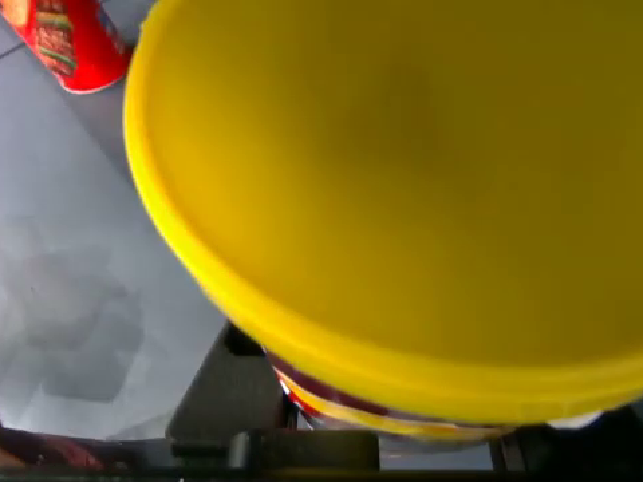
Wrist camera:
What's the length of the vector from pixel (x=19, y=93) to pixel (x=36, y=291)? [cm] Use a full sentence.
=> Pixel (x=19, y=93) and pixel (x=36, y=291) sit about 21.4 cm from each other.
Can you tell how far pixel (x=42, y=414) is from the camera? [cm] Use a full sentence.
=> The range from the camera to pixel (x=42, y=414) is 24.9 cm.
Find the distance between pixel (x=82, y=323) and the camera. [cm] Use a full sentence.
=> Pixel (x=82, y=323) appears at a camera distance of 27.5 cm.
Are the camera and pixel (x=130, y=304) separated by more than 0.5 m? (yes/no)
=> no
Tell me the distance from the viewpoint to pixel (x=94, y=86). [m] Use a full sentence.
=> Pixel (x=94, y=86) lies at roughly 0.373 m from the camera.
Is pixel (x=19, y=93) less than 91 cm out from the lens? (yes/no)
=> yes
